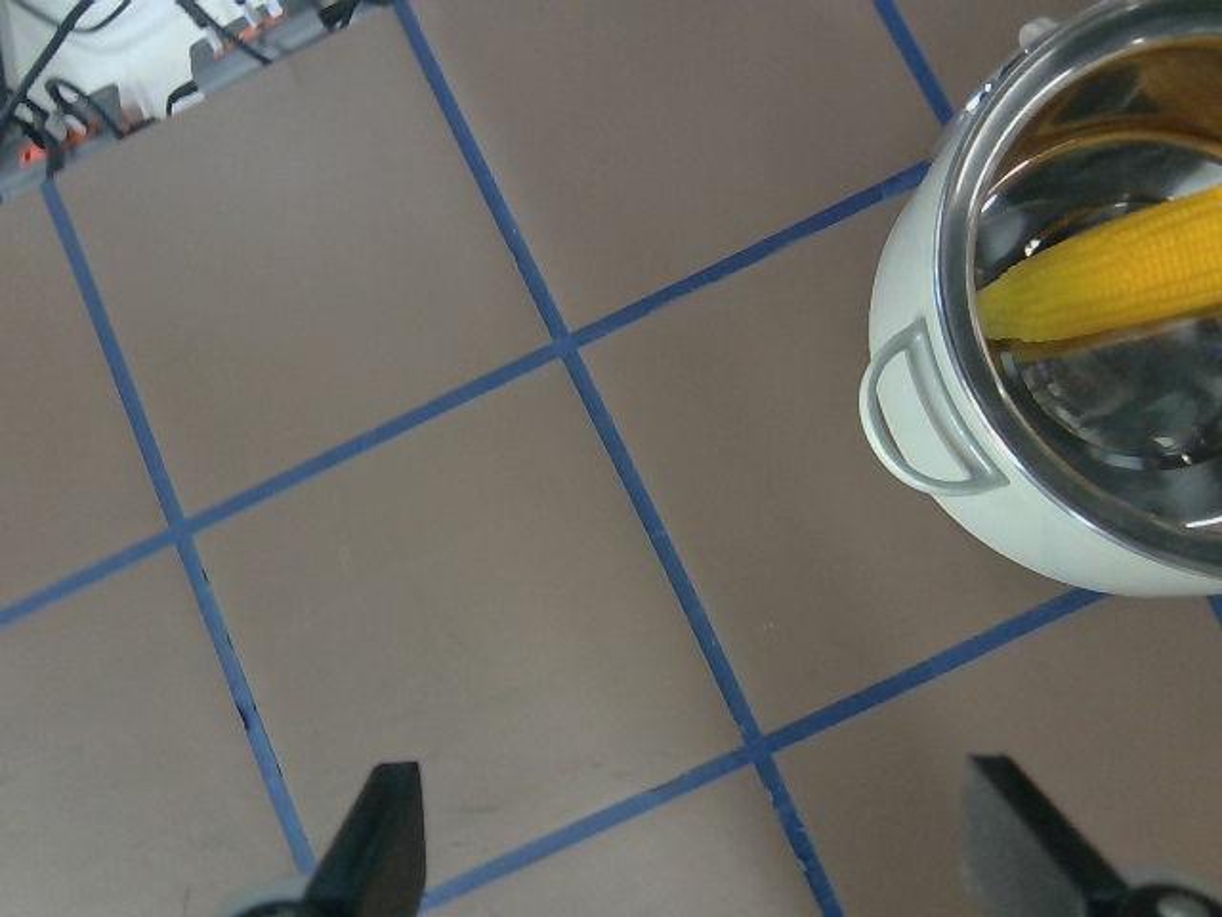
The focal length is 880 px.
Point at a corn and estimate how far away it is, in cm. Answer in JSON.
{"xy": [1142, 268], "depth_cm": 37.0}
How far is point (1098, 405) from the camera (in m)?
0.414
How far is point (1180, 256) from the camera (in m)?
0.368
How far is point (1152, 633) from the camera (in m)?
0.437
